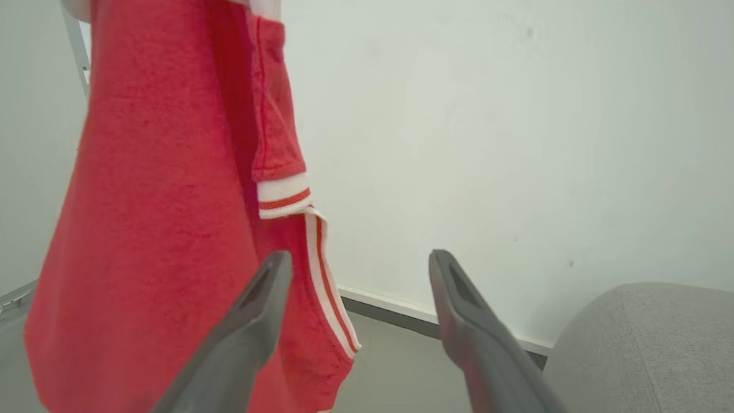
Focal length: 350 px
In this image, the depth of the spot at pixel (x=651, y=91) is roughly 455 millimetres.
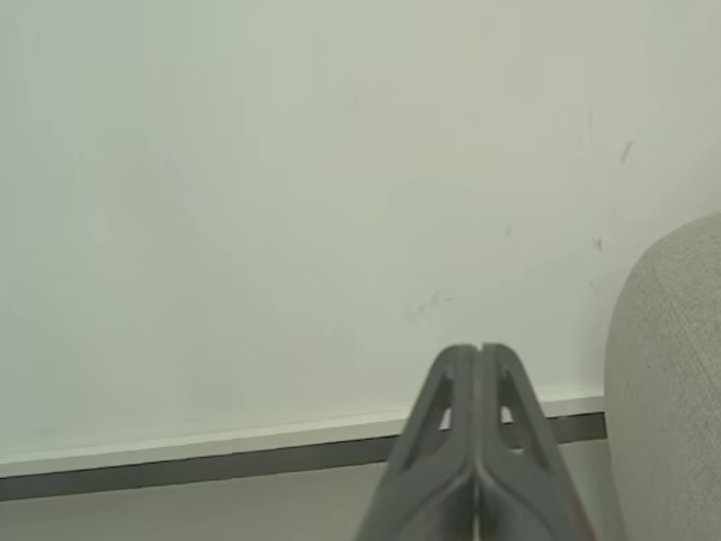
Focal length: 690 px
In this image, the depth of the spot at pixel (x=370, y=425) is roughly 800 millimetres.
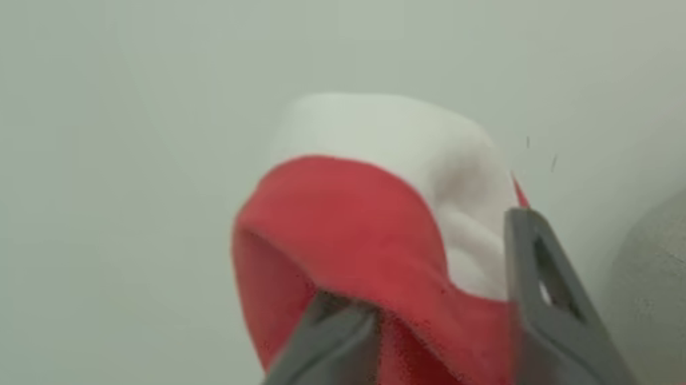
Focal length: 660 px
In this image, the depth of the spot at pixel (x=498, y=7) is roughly 641 millimetres.
